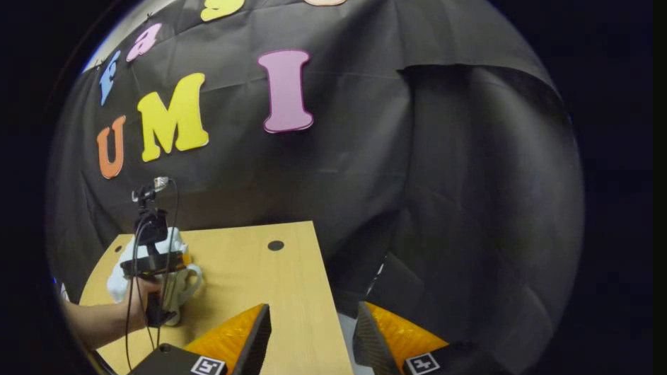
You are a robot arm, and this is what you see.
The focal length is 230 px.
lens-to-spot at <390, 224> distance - 0.967 metres
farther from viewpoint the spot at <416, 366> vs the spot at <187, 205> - The spot at <187, 205>
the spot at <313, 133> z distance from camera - 0.776 metres
